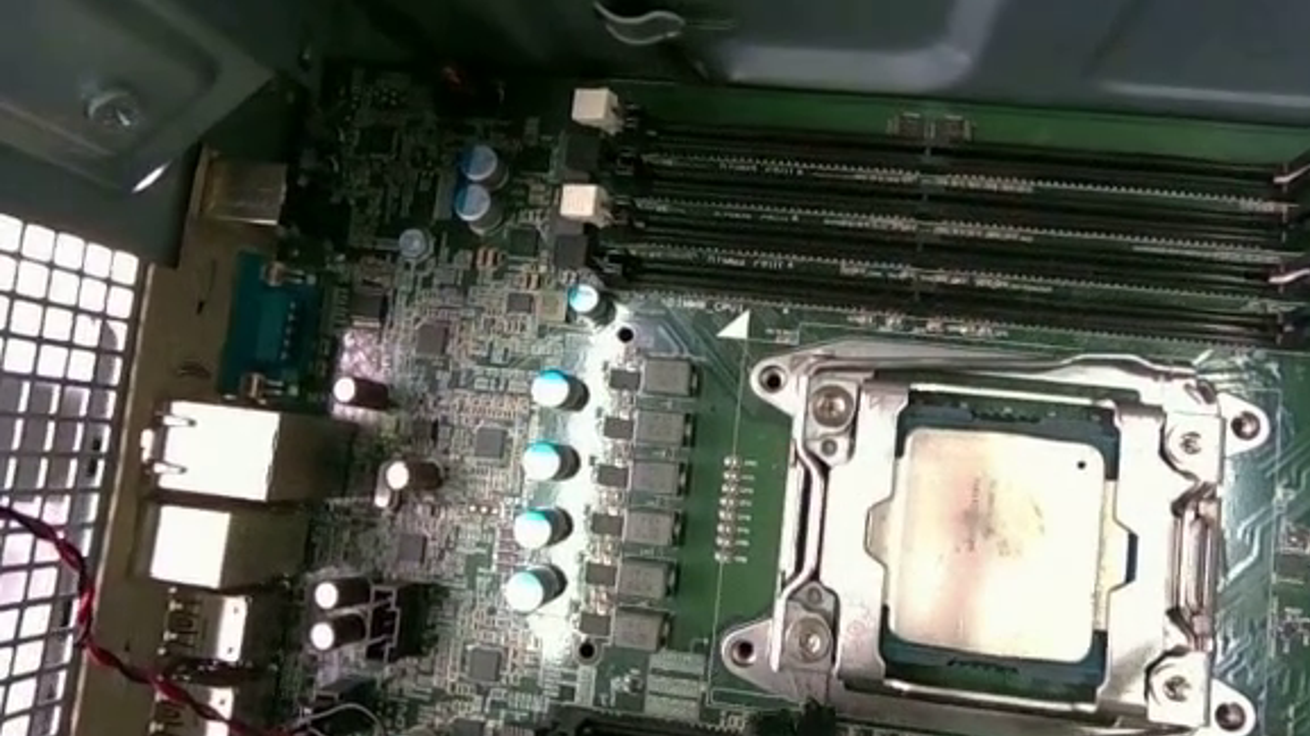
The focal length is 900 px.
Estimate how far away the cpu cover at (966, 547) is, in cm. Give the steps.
Physical span ≈ 8.4 cm
Endpoints: (782, 534), (1220, 565)
Span in pixels = √((1220 - 782)² + (565 - 534)²) = 439 px
Distance = focal length × physical span / span in pixels = 900 × 8.4 / 439 = 17.2 cm
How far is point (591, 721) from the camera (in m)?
0.178
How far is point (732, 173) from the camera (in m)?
0.191
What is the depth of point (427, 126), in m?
0.203
